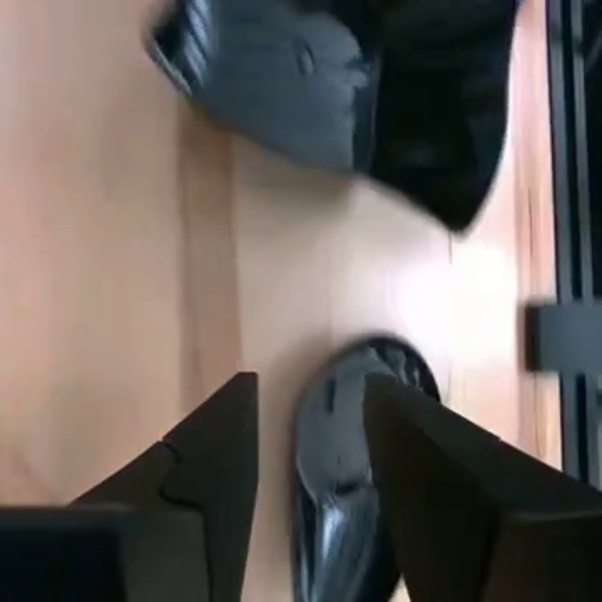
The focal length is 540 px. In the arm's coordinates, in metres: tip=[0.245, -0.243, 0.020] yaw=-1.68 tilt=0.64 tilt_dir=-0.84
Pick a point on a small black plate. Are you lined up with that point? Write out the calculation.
Small black plate: at (335, 469)
Where the gripper would land, going straight down: (250, 393)
Gap right in the image ≈ 0.026 m
Gap up in the image ≈ -0.021 m
Image right, in the arm's axes = (cos(yaw), sin(yaw)) = (cos(-1.68), sin(-1.68)) = (-0.109, -0.994)
Image up, in the arm's axes = (-sin(yaw), cos(yaw)) = (0.994, -0.109)
Move = gap right × image right + gap up × image up = 0.026 × (-0.109, -0.994) + (-0.021) × (0.994, -0.109) = (-0.024, -0.024) m
Goal = tip + move = (0.245, -0.243) + (-0.024, -0.024) = (0.221, -0.267) m
Distance to move = √((-0.024)² + (-0.024)²) = 0.034 m
Lined up (within 0.02 m)? 0.034 ≥ 0.02, so no
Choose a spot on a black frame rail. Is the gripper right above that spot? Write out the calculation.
Black frame rail: at (572, 199)
Where the gripper would land, going straight down: (250, 393)
Gap right in the image ≈ 0.132 m
Gap up in the image ≈ 0.069 m
Image right, in the arm's axes = (cos(yaw), sin(yaw)) = (cos(-1.68), sin(-1.68)) = (-0.109, -0.994)
Image up, in the arm's axes = (-sin(yaw), cos(yaw)) = (0.994, -0.109)
Move = gap right × image right + gap up × image up = 0.132 × (-0.109, -0.994) + 0.069 × (0.994, -0.109) = (0.054, -0.139) m
Goal = tip + move = (0.245, -0.243) + (0.054, -0.139) = (0.299, -0.382) m
Distance to move = √(0.054² + (-0.139)²) = 0.149 m
Lined up (within 0.02 m)? 0.149 ≥ 0.02, so no
